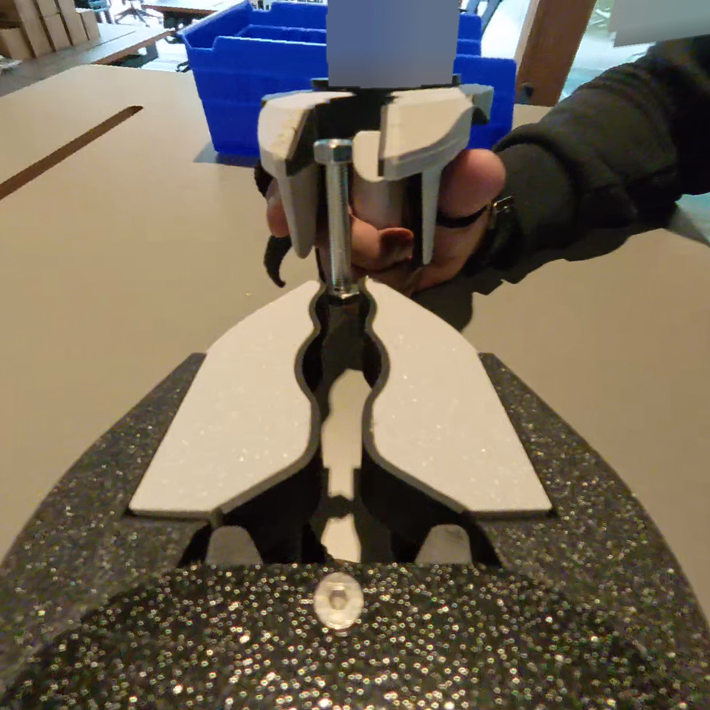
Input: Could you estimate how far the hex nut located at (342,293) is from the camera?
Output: 121 millimetres
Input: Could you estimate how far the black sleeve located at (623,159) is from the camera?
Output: 303 millimetres
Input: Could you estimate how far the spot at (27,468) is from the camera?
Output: 180 millimetres
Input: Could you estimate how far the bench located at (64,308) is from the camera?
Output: 244 millimetres
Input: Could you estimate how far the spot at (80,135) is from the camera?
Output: 408 millimetres
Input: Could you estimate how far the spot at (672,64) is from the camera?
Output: 294 millimetres
